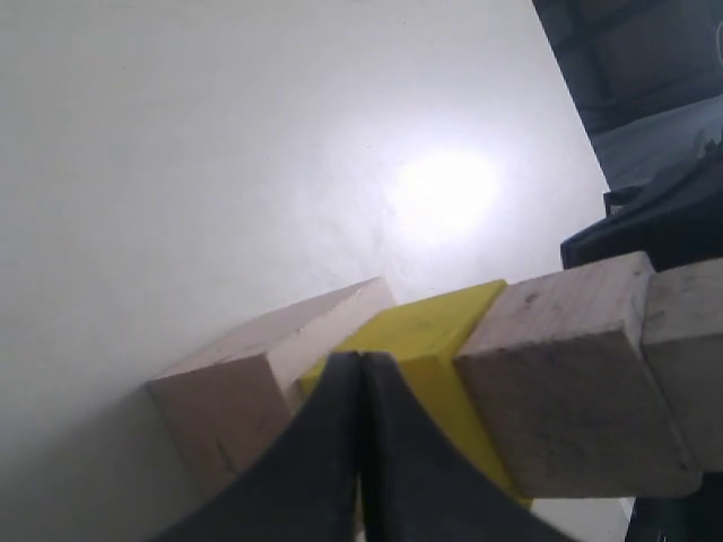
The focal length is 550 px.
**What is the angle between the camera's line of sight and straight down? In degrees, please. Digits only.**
51

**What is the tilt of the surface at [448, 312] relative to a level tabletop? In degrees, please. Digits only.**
88

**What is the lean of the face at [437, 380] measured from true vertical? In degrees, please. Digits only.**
4

